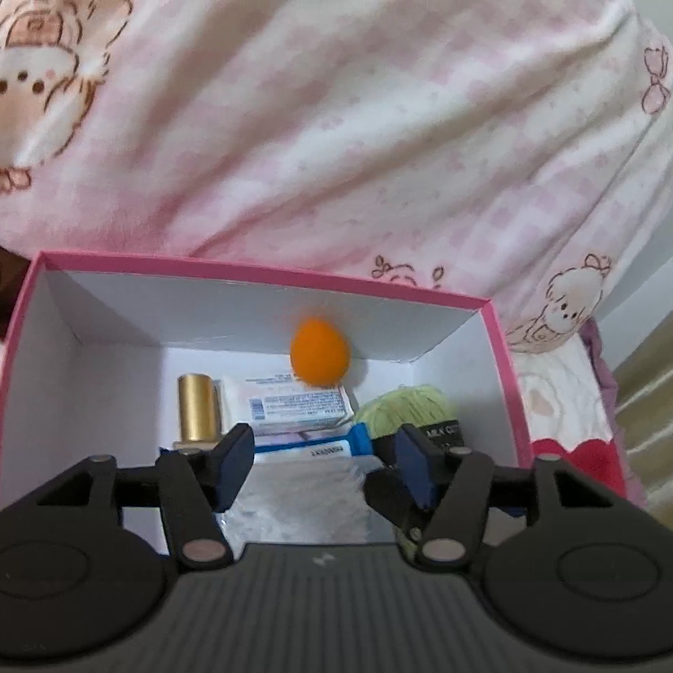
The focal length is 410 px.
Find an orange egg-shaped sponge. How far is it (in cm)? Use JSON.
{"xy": [320, 353], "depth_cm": 28.2}
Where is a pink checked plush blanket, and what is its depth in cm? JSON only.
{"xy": [344, 137], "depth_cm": 23.6}
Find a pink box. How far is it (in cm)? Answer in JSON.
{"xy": [13, 350], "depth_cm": 16.2}
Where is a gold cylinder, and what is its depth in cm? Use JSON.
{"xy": [197, 407], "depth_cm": 26.4}
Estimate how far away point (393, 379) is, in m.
0.356
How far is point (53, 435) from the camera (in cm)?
22.1
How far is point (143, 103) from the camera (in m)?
0.180
